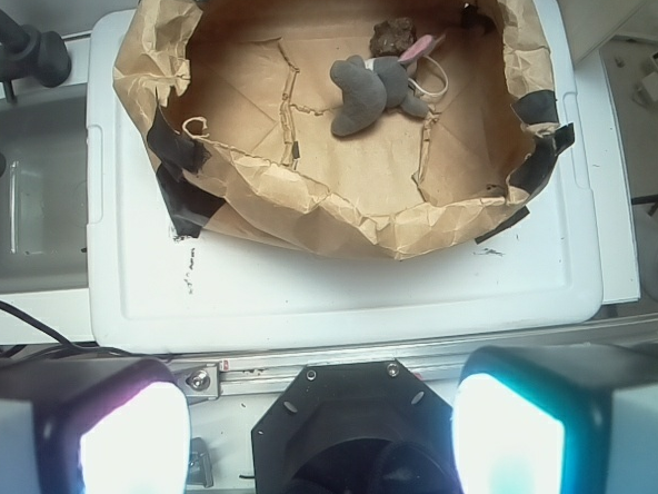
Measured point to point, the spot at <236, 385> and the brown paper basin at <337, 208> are eighteen centimetres apart.
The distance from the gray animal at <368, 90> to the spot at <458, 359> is twenty-one centimetres.
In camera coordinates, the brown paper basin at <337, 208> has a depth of eighteen centimetres.
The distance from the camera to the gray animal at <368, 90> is twenty-six centimetres.
